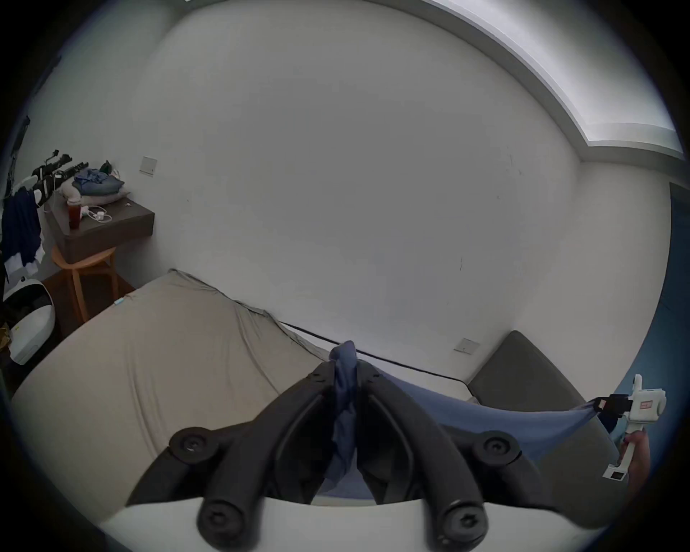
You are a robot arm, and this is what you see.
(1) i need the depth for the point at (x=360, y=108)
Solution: 66.7 centimetres
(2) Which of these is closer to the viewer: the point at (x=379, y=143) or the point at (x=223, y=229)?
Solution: the point at (x=379, y=143)
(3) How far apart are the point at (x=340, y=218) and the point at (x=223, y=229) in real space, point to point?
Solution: 56.2 centimetres
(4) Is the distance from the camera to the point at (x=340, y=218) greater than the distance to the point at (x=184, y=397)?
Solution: yes
